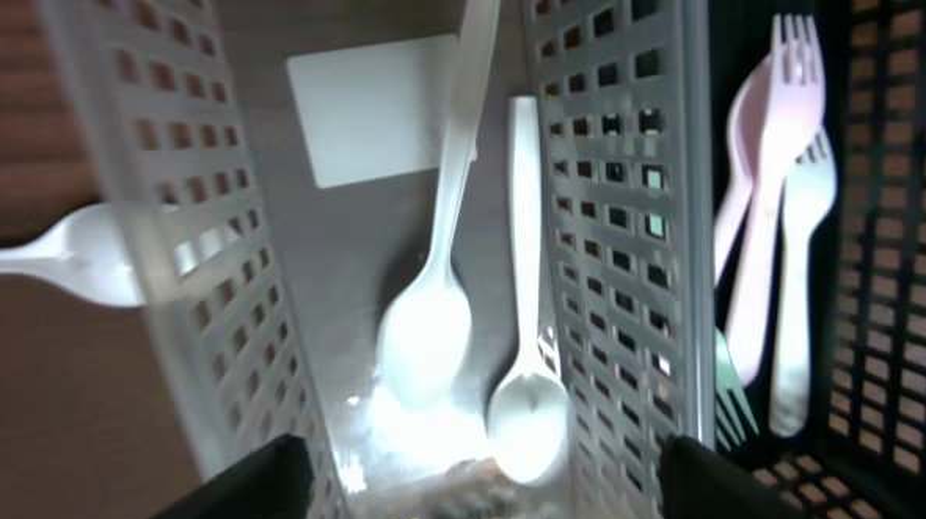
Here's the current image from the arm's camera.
**Question:** If the handle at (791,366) were pushed sideways toward the image's middle, would it go left or right?
**Answer:** left

**Question:** If you counted objects on each side of the photo's vertical midline, which side's count, right or left, would include the handle?
**Answer:** right

